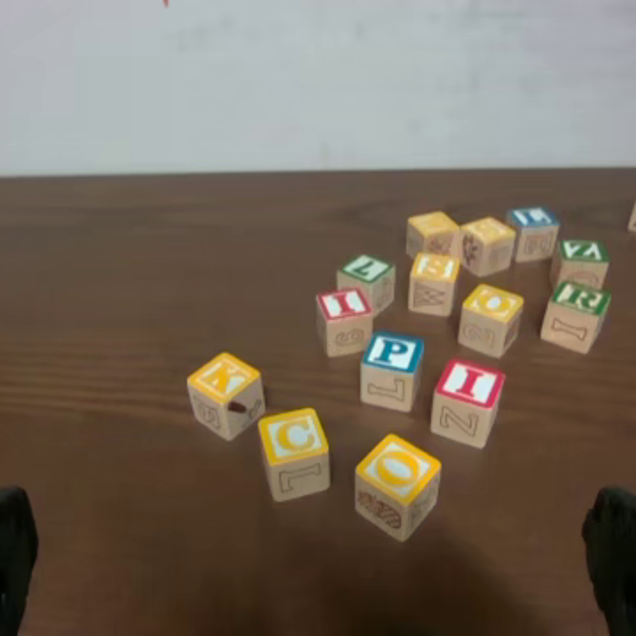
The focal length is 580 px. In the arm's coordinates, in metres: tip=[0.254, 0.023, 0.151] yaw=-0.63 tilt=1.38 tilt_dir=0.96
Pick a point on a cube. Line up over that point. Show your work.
Cube: at (396, 470)
Going straight down, the gripper lands: below the picture
Error right in the picture ≈ 0.036 m
Error up in the picture ≈ 0.110 m
Picture right, in the arm's axes = (cos(yaw), sin(yaw)) = (cos(-0.63), sin(-0.63)) = (0.808, -0.589)
Picture up, in the arm's axes = (-sin(yaw), cos(yaw)) = (0.589, 0.808)
Move = error right · picture right + error up · picture up = 0.036 · (0.808, -0.589) + 0.110 · (0.589, 0.808) = (0.094, 0.068) m
Goal = tip + move = (0.254, 0.023) + (0.094, 0.068) = (0.348, 0.091) m
Length of the move = √(0.094² + 0.068²) = 0.116 m
Lined up before the move (within 0.02 m)? 0.116 ≥ 0.02, so no
